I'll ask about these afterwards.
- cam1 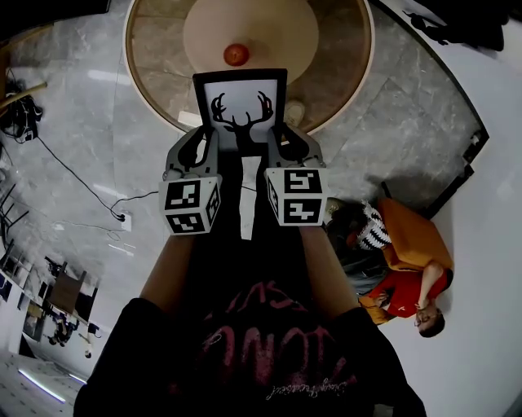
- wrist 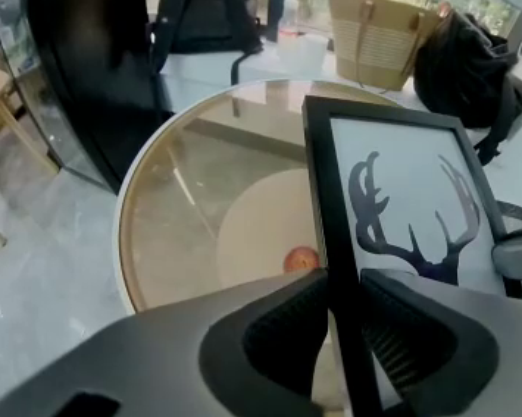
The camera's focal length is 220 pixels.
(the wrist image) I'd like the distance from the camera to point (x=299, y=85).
roughly 456 millimeters
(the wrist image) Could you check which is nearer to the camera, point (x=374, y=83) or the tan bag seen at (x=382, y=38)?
the tan bag seen at (x=382, y=38)
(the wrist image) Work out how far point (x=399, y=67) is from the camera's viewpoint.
roughly 462 millimeters
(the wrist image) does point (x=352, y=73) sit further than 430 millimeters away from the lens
yes
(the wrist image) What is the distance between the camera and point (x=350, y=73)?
roughly 540 millimeters
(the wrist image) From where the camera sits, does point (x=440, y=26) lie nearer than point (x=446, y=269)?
no
